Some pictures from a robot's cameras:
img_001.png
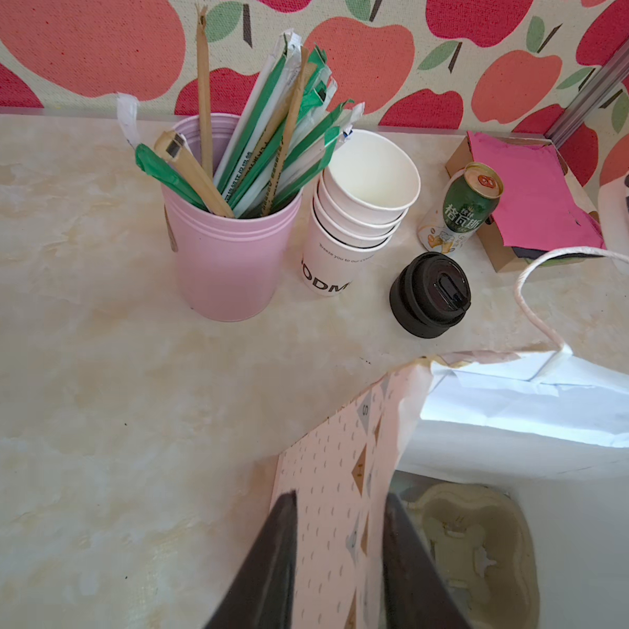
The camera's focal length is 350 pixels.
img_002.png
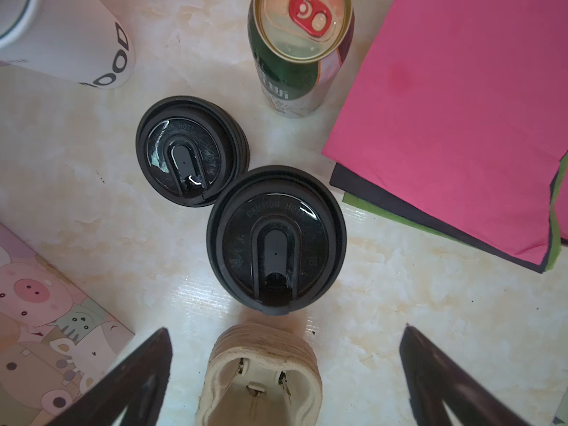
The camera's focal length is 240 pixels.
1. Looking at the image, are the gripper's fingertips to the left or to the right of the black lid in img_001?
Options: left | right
left
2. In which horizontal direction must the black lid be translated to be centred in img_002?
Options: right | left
right
